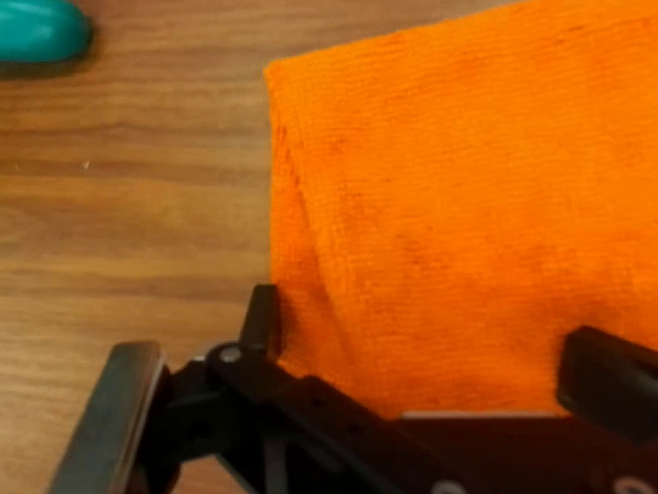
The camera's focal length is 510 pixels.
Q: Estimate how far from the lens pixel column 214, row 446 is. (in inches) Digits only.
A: 4.6
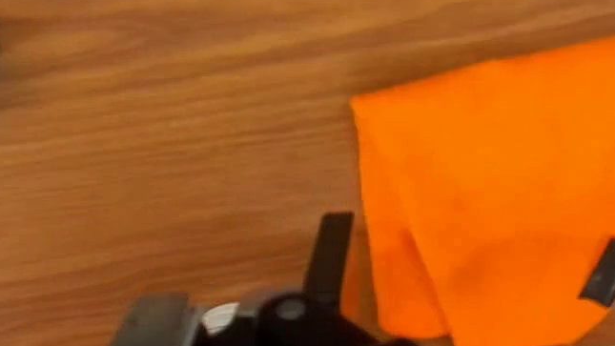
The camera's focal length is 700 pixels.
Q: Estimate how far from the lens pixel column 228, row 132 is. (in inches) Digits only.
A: 14.3
